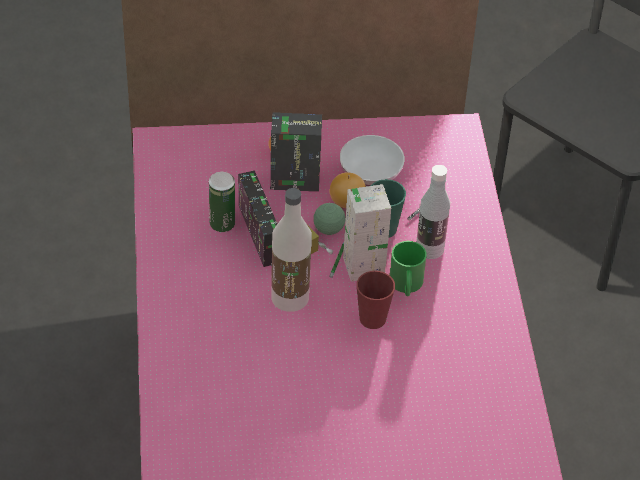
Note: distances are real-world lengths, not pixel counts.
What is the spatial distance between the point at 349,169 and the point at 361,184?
4.26 inches

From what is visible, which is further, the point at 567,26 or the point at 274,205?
the point at 567,26

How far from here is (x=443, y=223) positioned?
10.816 feet

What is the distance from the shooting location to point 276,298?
325.0cm

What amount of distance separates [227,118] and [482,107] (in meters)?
1.317

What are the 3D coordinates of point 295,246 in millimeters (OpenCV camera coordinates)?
(-47, 12, 3123)

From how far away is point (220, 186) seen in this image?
3.303 m

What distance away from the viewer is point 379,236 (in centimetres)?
323.6

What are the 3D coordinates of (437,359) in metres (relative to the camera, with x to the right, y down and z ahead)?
(0.230, 0.234, 3.193)

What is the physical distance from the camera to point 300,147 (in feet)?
11.123

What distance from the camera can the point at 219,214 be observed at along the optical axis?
335.5 centimetres

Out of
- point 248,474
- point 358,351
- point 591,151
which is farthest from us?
point 591,151

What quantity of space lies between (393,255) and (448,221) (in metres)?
0.228

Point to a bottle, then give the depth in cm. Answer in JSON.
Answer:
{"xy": [434, 214], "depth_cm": 326.9}

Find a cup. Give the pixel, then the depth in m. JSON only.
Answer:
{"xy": [374, 298], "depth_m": 3.252}

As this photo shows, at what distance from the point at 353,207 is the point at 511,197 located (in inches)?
62.94

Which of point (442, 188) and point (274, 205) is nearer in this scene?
point (442, 188)

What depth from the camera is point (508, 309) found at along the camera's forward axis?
129.33 inches

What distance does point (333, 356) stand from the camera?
3.190 m
